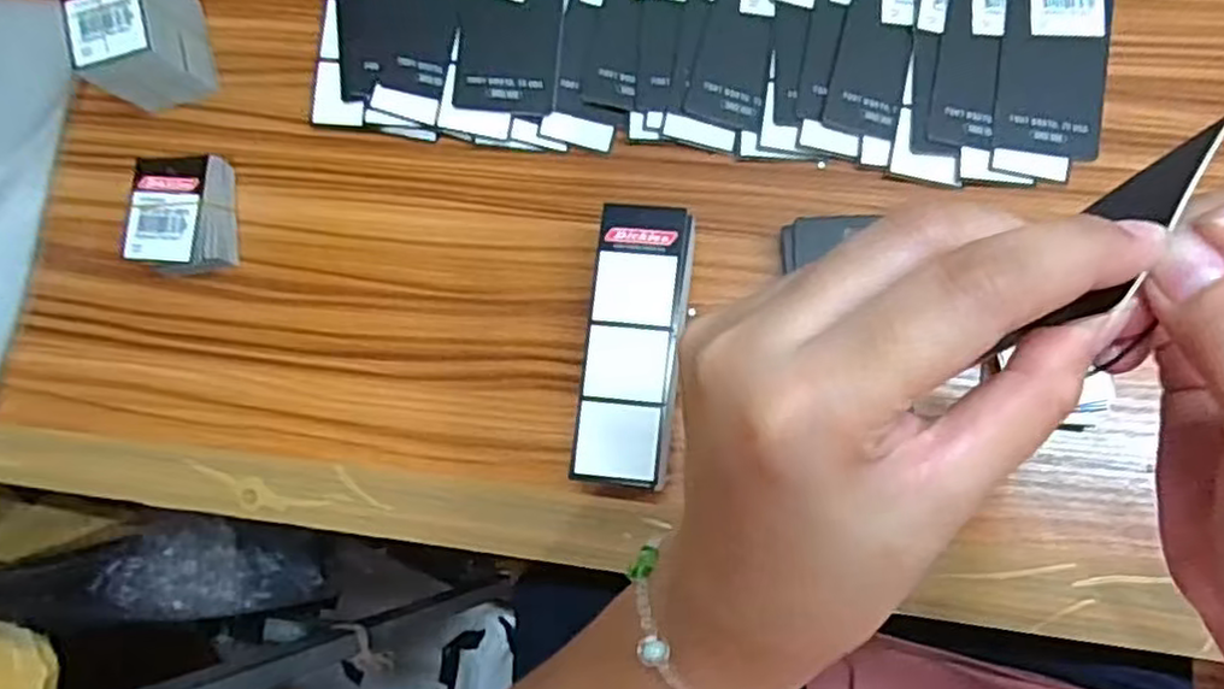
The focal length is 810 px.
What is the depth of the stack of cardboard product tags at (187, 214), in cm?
39.6
